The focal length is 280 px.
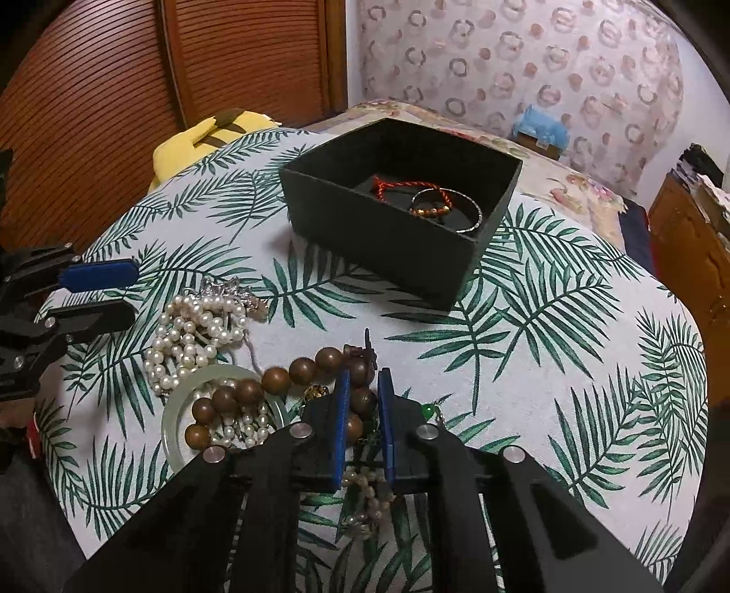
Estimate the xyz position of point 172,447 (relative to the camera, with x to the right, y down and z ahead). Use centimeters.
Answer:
(-9.9, 7.2, 10.7)

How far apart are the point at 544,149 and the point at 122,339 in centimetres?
193.4

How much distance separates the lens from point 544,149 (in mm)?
1235

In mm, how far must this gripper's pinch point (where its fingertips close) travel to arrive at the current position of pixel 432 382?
35

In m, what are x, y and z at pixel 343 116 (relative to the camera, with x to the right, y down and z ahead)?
(-0.089, -0.835, 1.017)

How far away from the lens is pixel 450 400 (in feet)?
0.43

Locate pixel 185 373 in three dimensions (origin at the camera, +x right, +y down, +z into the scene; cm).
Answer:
(-9.5, 3.5, 12.5)

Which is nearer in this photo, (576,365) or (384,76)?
(576,365)

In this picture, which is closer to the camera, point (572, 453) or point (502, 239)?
point (572, 453)

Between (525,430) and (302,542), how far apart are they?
0.12 meters

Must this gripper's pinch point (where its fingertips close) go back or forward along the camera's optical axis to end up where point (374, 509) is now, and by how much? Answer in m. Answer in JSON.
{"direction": "back", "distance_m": 0.030}

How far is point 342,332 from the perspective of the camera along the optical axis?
154 millimetres

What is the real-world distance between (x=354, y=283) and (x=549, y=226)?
18.6 cm

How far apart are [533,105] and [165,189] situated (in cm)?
202.0

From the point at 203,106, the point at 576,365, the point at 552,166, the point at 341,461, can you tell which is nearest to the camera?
the point at 341,461

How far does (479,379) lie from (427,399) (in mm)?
30

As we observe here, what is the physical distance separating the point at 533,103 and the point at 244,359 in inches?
81.83

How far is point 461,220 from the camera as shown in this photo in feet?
0.67

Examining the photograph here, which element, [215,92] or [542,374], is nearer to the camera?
[542,374]

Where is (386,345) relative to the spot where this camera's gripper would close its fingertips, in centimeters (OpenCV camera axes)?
(1.1, -1.6, 2.0)

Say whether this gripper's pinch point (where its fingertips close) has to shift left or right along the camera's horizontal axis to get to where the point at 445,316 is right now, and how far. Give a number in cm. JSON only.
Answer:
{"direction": "right", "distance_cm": 4.6}

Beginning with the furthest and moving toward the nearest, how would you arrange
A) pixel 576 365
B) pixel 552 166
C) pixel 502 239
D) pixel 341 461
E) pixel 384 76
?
pixel 384 76, pixel 552 166, pixel 502 239, pixel 576 365, pixel 341 461

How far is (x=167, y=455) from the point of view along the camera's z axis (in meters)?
0.10

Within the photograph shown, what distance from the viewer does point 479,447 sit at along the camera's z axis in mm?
115

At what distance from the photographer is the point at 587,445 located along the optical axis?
10.6 centimetres

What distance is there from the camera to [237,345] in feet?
0.49

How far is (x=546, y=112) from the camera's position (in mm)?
1195
